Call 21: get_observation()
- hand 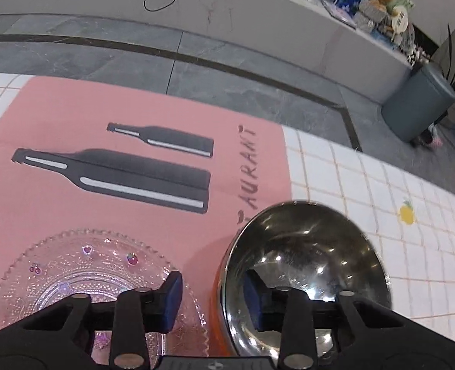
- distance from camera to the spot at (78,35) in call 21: 36 inches.
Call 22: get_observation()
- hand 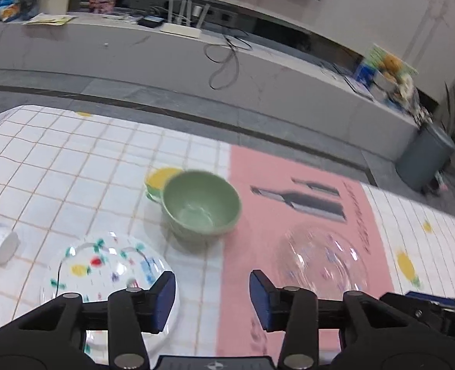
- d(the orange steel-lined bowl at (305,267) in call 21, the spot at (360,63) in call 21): 53 inches.
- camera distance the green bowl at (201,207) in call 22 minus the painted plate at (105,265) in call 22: 3 inches.
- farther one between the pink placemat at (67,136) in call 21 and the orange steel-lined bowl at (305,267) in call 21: The pink placemat.
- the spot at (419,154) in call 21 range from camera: 52 inches.
